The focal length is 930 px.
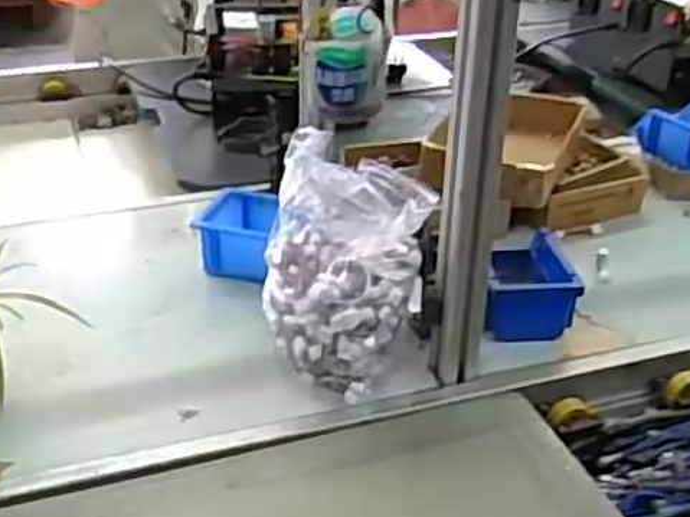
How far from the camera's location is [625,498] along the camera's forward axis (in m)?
0.869

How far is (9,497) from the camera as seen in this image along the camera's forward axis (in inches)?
31.52

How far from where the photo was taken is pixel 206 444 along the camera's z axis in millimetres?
871

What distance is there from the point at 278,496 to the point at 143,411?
0.178 m

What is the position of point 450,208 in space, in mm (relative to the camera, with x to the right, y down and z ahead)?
(97, -47, 866)

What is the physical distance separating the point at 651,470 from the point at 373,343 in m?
0.293

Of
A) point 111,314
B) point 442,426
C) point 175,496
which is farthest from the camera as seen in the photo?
point 111,314

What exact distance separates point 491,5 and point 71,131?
1154 mm

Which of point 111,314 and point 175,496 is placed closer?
point 175,496

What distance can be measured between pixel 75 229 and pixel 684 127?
2.831 feet

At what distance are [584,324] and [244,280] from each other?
401 millimetres

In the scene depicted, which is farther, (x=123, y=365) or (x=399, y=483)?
(x=123, y=365)

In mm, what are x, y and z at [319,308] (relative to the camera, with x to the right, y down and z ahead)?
(-25, 48, 894)

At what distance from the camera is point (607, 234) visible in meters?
1.231

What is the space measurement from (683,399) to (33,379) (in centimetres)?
67.5

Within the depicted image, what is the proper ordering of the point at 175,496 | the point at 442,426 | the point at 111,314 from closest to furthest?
the point at 175,496 → the point at 442,426 → the point at 111,314

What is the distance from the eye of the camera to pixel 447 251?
2.907ft

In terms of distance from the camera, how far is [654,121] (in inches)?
54.71

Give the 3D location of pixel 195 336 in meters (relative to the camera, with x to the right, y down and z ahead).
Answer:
(-0.166, 0.086, 1.030)

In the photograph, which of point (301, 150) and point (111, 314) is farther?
point (111, 314)

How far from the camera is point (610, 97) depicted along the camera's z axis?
1.762 m

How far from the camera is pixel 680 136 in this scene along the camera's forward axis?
1.346 meters

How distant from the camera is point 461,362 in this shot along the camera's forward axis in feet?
3.129
